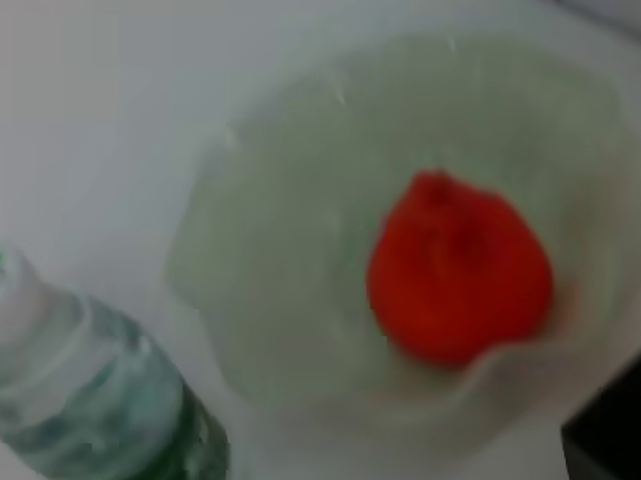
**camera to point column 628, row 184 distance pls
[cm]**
43.4 centimeters

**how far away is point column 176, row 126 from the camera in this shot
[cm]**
60.2 centimeters

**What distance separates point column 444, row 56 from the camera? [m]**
0.504 meters

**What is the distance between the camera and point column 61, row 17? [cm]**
70.3 centimeters

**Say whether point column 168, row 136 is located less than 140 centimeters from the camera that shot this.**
Yes

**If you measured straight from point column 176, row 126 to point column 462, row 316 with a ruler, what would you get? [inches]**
10.2 inches

